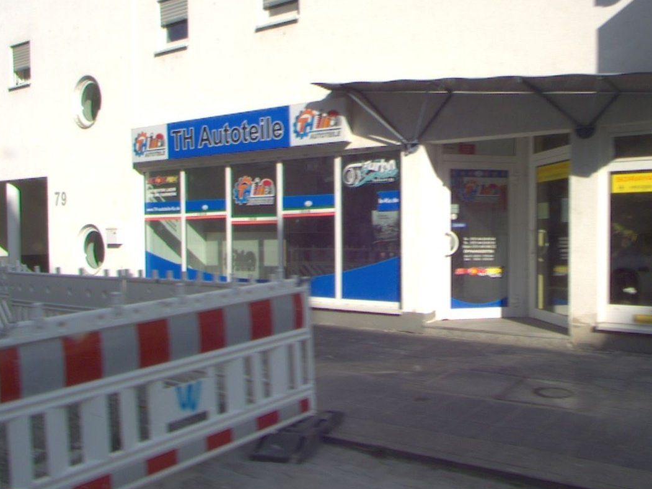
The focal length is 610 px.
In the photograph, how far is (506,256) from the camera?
929 cm

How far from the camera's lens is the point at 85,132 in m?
12.7

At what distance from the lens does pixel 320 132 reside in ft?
29.3

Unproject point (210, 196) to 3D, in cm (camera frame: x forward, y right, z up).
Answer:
(1328, -244, 99)

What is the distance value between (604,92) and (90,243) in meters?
10.5

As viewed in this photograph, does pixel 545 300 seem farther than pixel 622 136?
Yes

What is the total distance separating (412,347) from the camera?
23.8 feet

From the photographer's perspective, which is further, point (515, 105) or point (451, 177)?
point (451, 177)

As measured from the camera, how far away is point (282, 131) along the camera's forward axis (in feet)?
30.8

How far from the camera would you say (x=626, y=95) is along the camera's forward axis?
6.53m

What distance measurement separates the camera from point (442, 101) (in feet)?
26.0

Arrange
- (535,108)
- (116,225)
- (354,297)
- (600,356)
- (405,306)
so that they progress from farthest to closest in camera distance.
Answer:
1. (116,225)
2. (354,297)
3. (405,306)
4. (535,108)
5. (600,356)

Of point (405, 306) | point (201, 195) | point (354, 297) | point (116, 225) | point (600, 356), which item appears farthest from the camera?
point (201, 195)

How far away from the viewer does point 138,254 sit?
11860mm

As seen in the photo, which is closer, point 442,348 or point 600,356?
point 600,356

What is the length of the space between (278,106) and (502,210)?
379 centimetres

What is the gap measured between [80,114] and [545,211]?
9448 mm

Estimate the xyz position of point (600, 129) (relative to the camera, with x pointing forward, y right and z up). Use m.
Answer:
(6.74, 3.16, 1.28)

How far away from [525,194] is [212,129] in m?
5.17

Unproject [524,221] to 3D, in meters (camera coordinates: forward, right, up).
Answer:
(8.61, 2.89, 0.32)

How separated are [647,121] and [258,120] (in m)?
5.63

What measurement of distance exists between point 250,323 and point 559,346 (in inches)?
176

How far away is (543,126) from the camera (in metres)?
7.09
